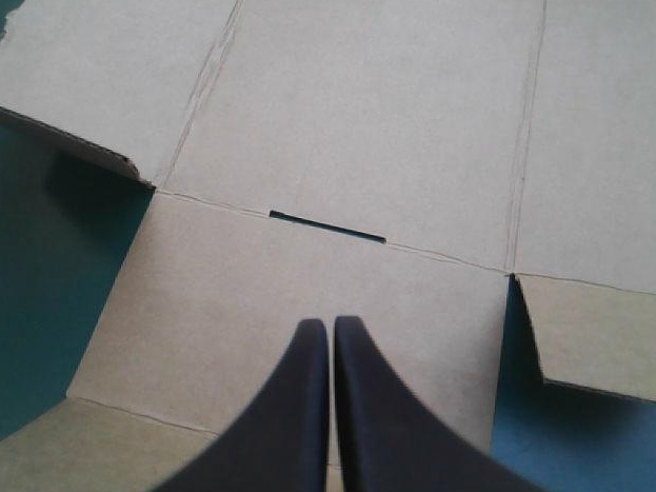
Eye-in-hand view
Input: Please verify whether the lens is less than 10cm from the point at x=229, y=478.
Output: Yes
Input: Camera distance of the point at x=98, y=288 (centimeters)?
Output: Around 24.2cm
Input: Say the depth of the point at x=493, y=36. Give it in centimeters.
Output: Around 29.4cm
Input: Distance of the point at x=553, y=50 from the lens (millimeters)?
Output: Around 291mm
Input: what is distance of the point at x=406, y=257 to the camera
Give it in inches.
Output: Around 9.9in
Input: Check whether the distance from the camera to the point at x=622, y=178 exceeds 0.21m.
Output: Yes
